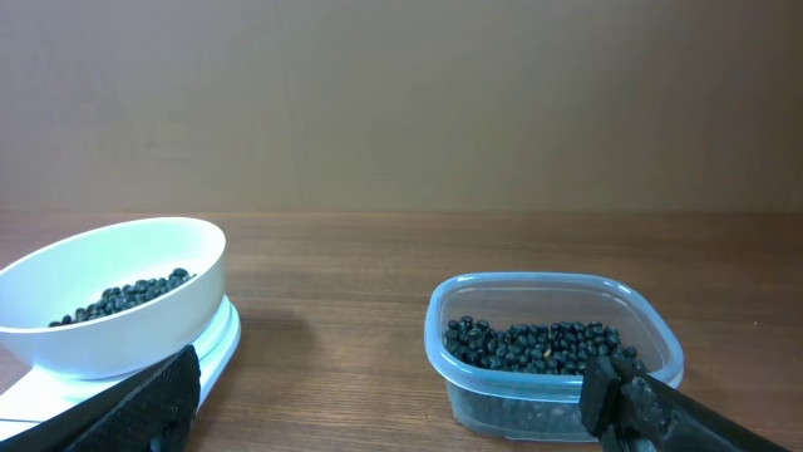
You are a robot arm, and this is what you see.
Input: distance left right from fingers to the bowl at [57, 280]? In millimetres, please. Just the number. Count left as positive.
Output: 294
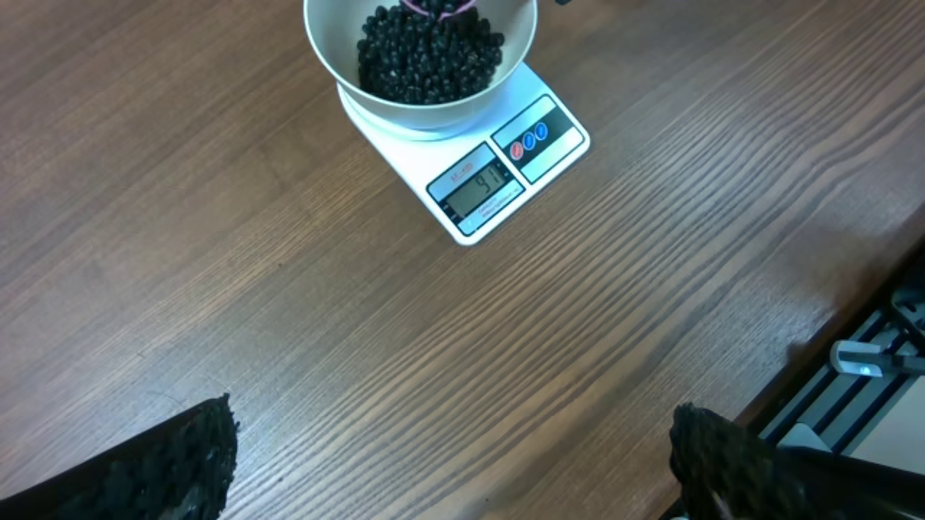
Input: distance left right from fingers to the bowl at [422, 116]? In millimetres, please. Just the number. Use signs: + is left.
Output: 30
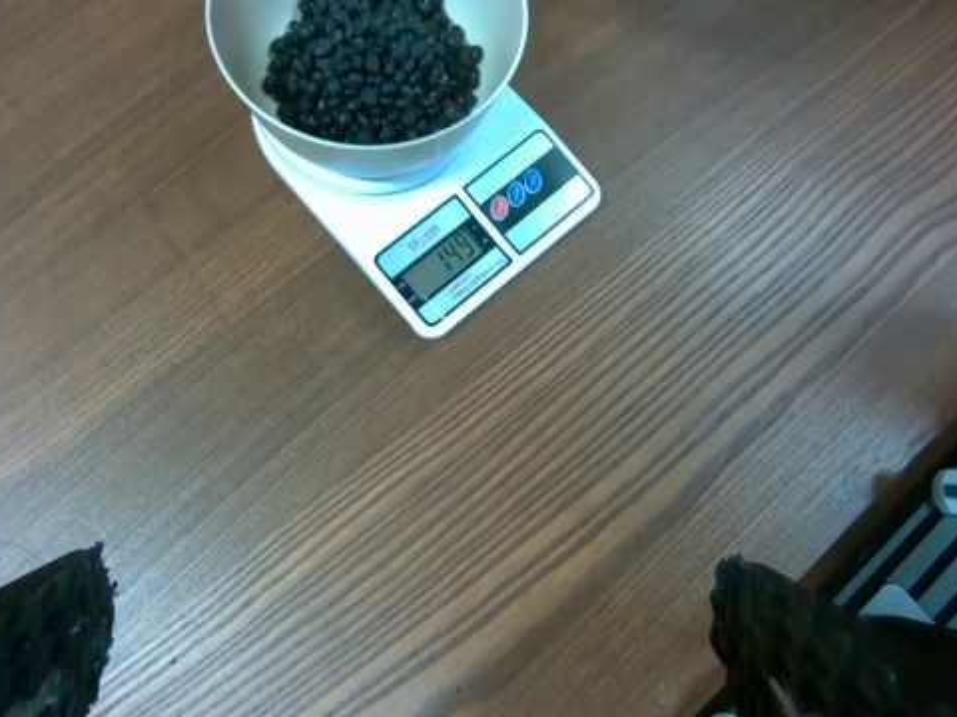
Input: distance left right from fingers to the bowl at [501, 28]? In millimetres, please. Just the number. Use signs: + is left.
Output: -42
